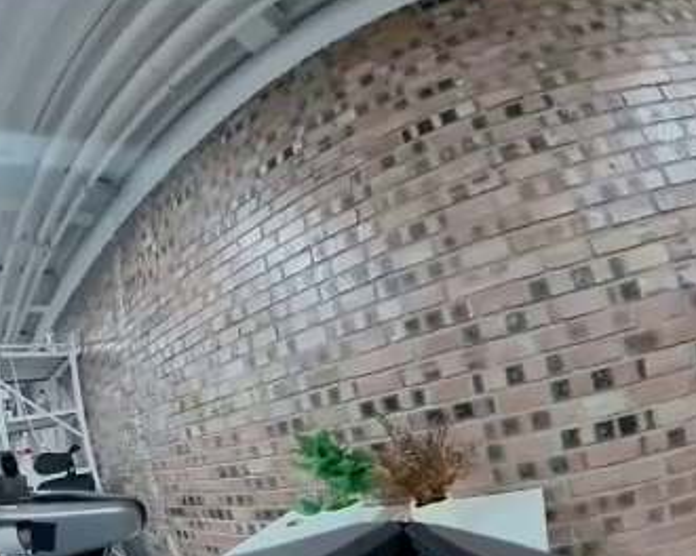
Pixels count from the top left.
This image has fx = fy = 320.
Input: From the camera, how far is the surface at (x=568, y=481)? Tell me briefly.
Output: Looks like 20.1 inches.
Input: How far back from the lens is the surface at (x=192, y=230)? Tell me briefly.
Output: Roughly 53.9 inches.
Input: Which one's nearer, the surface at (x=526, y=310) or the surface at (x=235, y=394)? Tell me briefly.
Output: The surface at (x=526, y=310), I think.
